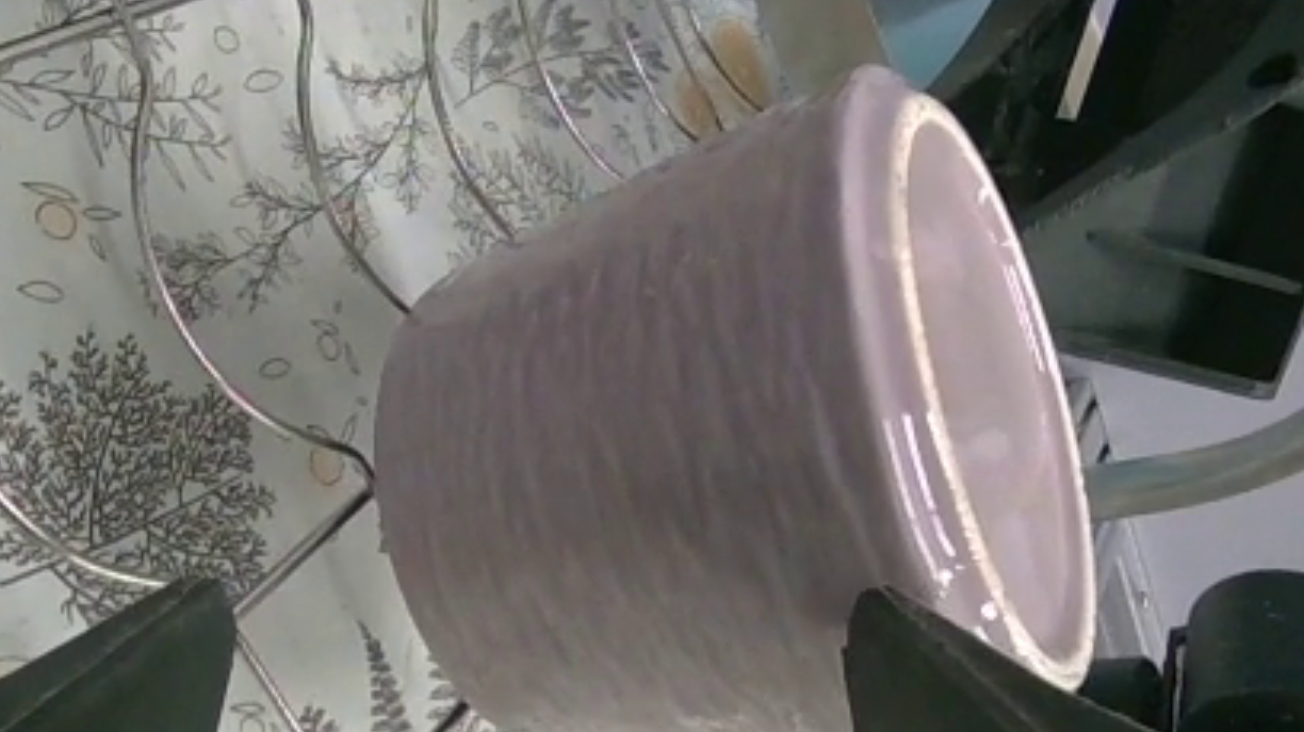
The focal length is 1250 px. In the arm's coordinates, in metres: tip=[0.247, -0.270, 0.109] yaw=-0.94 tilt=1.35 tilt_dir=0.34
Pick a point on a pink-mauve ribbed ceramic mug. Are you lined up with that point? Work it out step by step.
Pink-mauve ribbed ceramic mug: pixel (755, 391)
Spot straight below the gripper: (63, 689)
Error right in the image ~ 0.019 m
Error up in the image ~ 0.029 m
Image right, in the arm's axes = (cos(yaw), sin(yaw)) = (cos(-0.94), sin(-0.94)) = (0.590, -0.808)
Image up, in the arm's axes = (-sin(yaw), cos(yaw)) = (0.808, 0.590)
Move = error right * image right + error up * image up = 0.019 * (0.590, -0.808) + 0.029 * (0.808, 0.590) = (0.035, 0.002) m
Goal = tip + move = (0.247, -0.270) + (0.035, 0.002) = (0.282, -0.268) m
Distance to move = sqrt(0.035**2 + 0.002**2) = 0.035 m
Lined up (within 0.02 m)? 0.035 >= 0.02, so no
